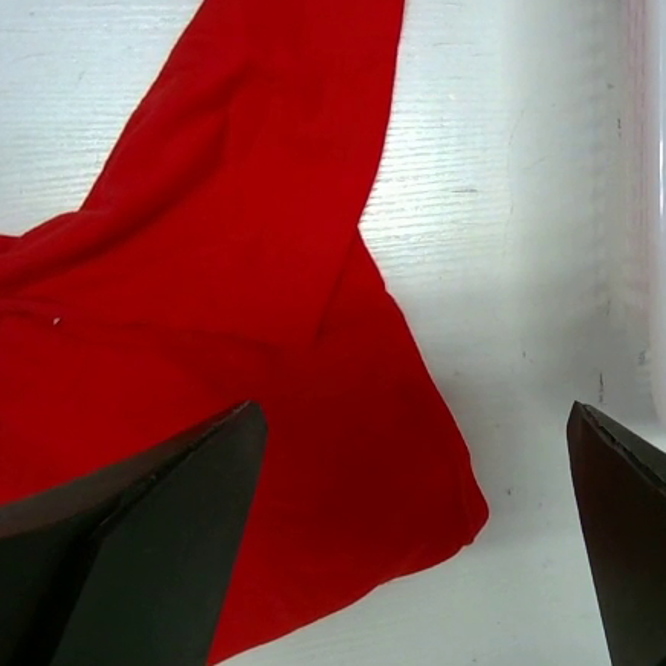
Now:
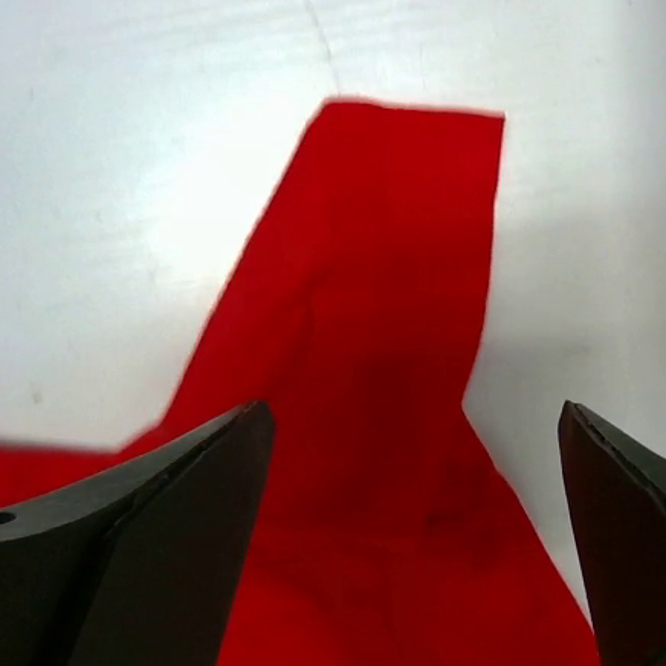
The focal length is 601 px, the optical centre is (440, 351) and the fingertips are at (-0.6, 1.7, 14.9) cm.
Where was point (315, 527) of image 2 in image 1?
[214, 324]
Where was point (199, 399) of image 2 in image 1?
[118, 185]
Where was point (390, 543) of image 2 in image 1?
[283, 345]
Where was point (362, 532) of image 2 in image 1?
[258, 332]
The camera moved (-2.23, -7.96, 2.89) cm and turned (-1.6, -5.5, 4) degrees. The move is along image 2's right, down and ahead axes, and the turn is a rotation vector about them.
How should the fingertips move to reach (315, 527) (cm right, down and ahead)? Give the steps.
Match in image 1: (214, 324)
Lens distortion: small
Without the rotation = (214, 324) rotated by (1.6, 5.5, -4) degrees = (276, 322)
Disparity in y = 322 - 527 = -205 px
Pixels from centre = 322 - 351 = -29 px
Depth = (focal length · move down - pixels from centre · move ahead) / disparity = (601 · (-7.96) - (-29) · 2.89) / (-205) = (-4783.96 - (-83.81)) / (-205) = -4700.15 / (-205) = 22.9 cm
Right of the camera = (x - centre x) · depth / focal length = (315 - 440) · 22.9 / 601 = -4.8 cm
Down from the camera = (y - centre y) · depth / focal length = (527 - 351) · 22.9 / 601 = 6.7 cm
Offset = (right, down, depth) - fingertips = (-4.8, 6.7, 22.9) - (-0.6, 1.7, 14.9) = (-4.2, 5.0, 8.0) cm
Between the fingers? no
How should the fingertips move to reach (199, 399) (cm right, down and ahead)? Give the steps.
Match in image 1: (118, 185)
Lens distortion: small
Without the rotation = (118, 185) rotated by (1.6, 5.5, -4) degrees = (176, 195)
Disparity in y = 195 - 399 = -204 px
Pixels from centre = 195 - 351 = -156 px
Depth = (focal length · move down - pixels from centre · move ahead) / disparity = (601 · (-7.96) - (-156) · 2.89) / (-204) = (-4783.96 - (-450.84)) / (-204) = -4333.12 / (-204) = 21.2 cm
Right of the camera = (x - centre x) · depth / focal length = (199 - 440) · 21.2 / 601 = -8.5 cm
Down from the camera = (y - centre y) · depth / focal length = (399 - 351) · 21.2 / 601 = 1.7 cm
Offset = (right, down, depth) - fingertips = (-8.5, 1.7, 21.2) - (-0.6, 1.7, 14.9) = (-7.9, 0.0, 6.3) cm
Between the fingers? no
